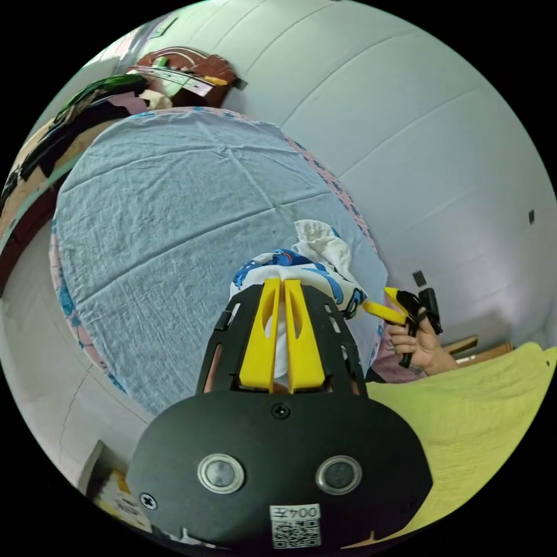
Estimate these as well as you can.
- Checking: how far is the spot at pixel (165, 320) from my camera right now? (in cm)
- Roughly 23.2 cm.
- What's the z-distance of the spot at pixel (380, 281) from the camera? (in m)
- Roughly 0.821 m.
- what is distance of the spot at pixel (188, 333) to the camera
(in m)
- Roughly 0.248 m.
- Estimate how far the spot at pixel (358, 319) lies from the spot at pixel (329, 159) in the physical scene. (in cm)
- Roughly 116.9 cm.
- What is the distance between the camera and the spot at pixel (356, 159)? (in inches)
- Roughly 36.1 in.
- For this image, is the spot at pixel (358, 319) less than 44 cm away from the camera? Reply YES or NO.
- NO.
